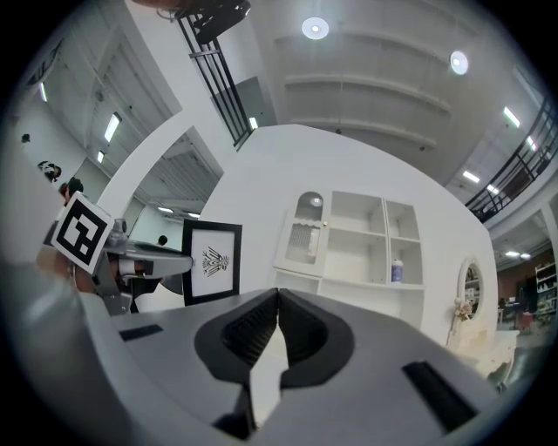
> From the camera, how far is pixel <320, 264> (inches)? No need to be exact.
Approx. 28 inches
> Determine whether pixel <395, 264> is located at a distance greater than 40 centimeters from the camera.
Yes
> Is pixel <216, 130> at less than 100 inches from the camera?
Yes
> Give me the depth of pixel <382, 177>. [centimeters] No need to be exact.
Approx. 122 centimeters
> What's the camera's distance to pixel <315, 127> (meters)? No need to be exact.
Approx. 4.05 meters
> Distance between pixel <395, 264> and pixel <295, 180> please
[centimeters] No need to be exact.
Approx. 117 centimeters
